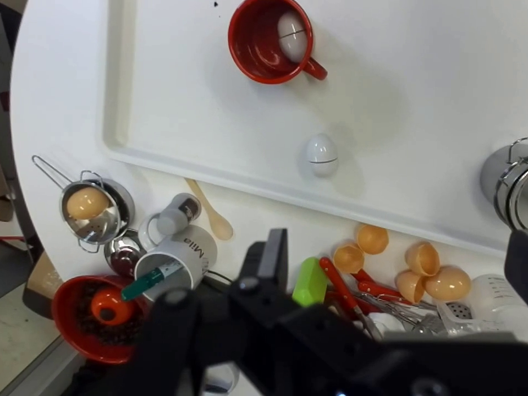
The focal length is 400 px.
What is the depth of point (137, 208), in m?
0.612
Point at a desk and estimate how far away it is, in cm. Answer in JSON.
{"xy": [60, 88], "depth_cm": 56.2}
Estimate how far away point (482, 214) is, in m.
0.535
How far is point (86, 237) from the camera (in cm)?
59.8
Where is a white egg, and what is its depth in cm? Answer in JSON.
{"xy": [322, 154], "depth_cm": 50.1}
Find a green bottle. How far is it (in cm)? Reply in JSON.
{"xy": [309, 282], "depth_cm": 52.3}
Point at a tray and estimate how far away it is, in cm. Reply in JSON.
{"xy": [434, 110], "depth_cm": 50.1}
